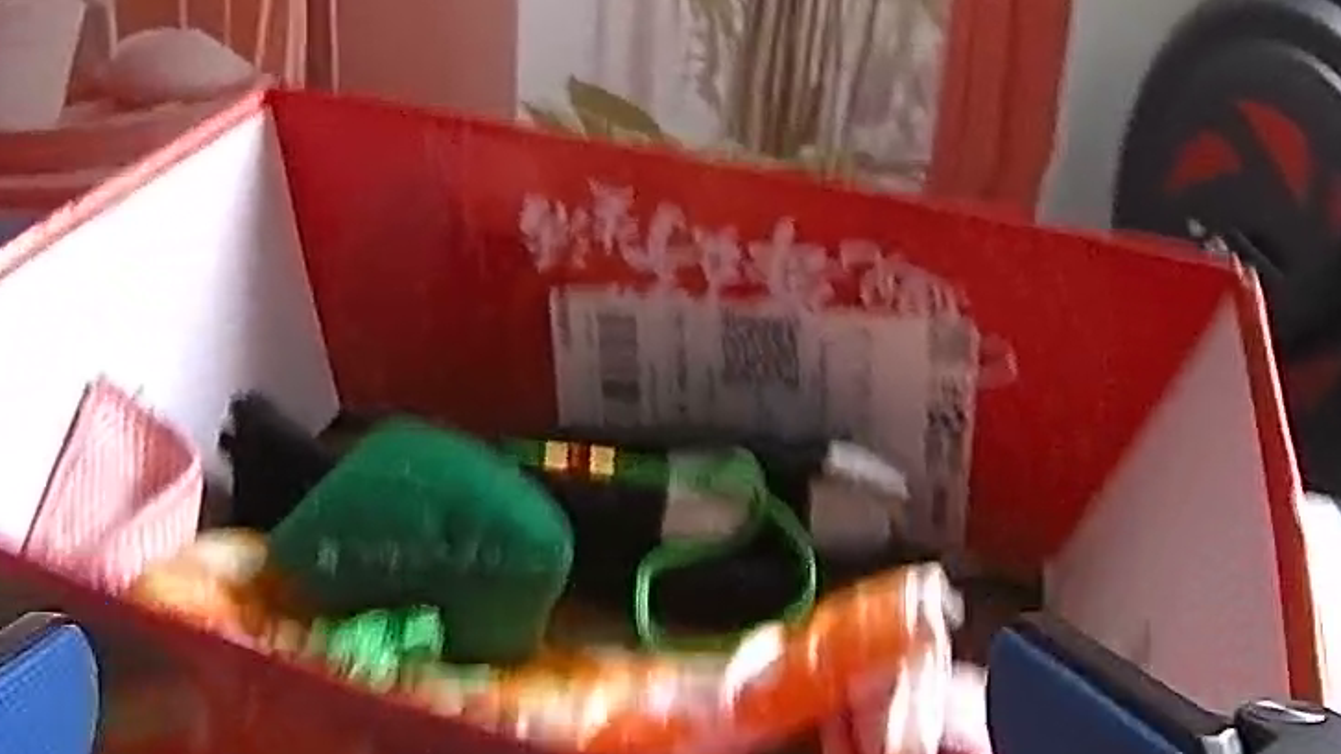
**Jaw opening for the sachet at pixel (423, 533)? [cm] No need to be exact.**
approx. 5 cm

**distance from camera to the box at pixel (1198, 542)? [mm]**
approx. 294 mm

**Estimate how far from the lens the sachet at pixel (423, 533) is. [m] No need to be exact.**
approx. 0.33 m

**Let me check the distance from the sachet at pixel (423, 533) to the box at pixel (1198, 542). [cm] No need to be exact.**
approx. 19 cm

